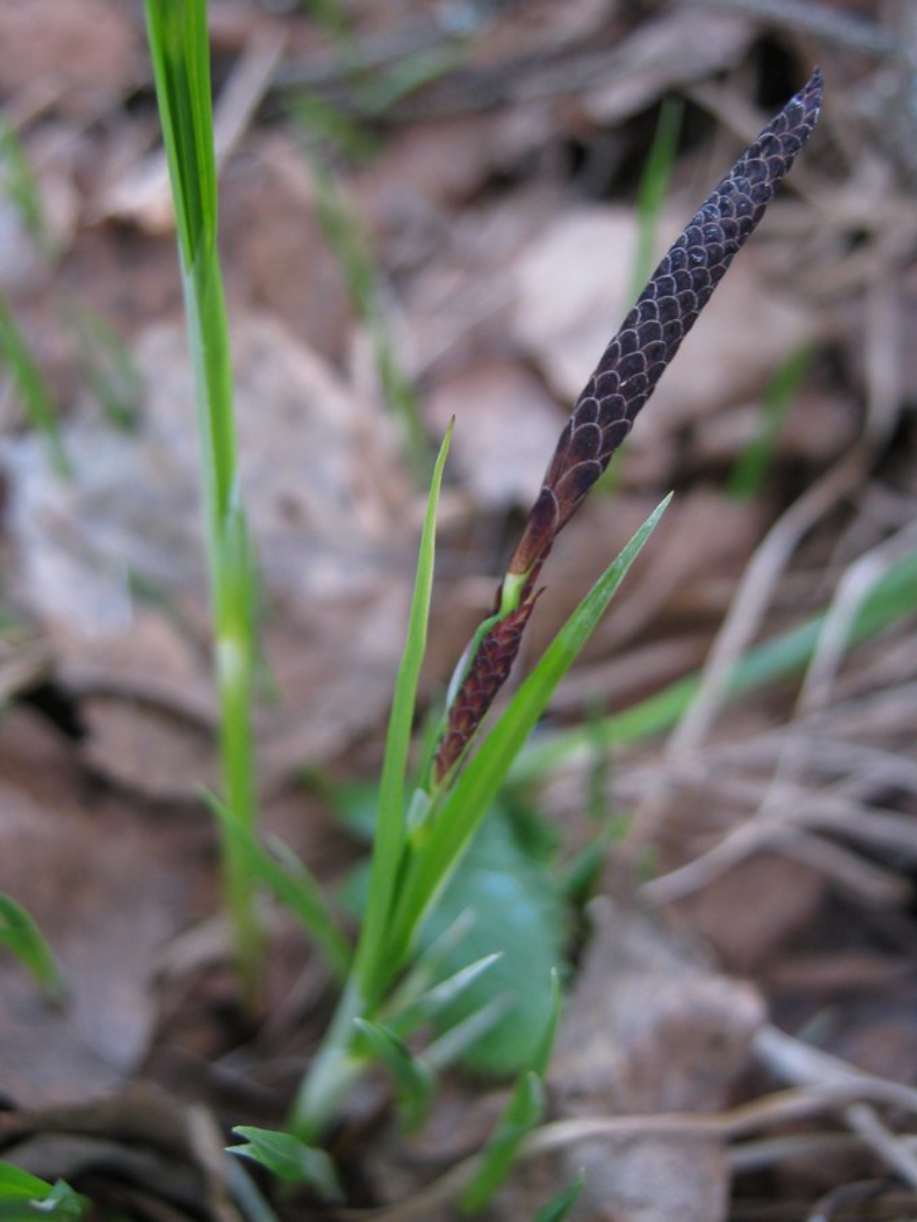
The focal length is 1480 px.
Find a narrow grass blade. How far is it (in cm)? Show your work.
Location: (400, 763)
Edge pixels: (367, 1000), (453, 421)
Size in the image = sqrt((453 - 367)^2 + (1000 - 421)^2) = 585 px
Physical size: about 2.6 cm
Depth = focal length * physical size / size in the image = 1480 * 2.6 / 585 = 6.6 cm
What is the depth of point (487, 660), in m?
0.060
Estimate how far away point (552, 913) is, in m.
0.093
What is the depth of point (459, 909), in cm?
9.2
